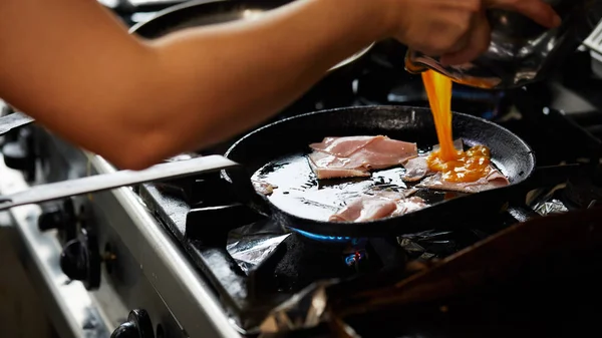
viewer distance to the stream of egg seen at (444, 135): 102.4cm.
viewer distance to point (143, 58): 74.5cm.
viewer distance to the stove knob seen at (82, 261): 109.2cm.
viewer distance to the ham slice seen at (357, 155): 104.3cm.
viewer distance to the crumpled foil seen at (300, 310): 74.7cm.
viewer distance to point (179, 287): 88.5cm.
